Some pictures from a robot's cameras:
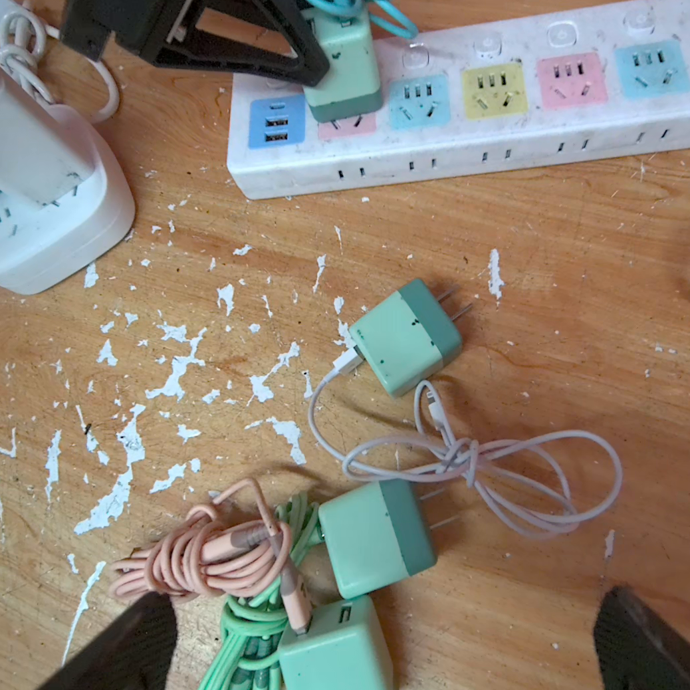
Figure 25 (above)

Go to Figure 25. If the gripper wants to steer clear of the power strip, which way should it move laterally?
left
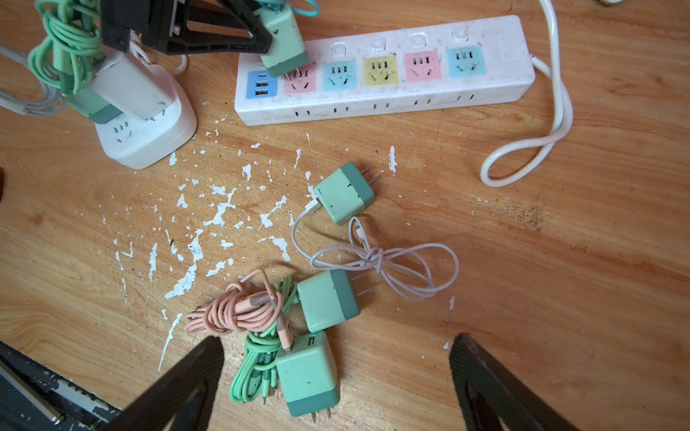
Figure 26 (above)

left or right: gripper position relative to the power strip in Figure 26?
left
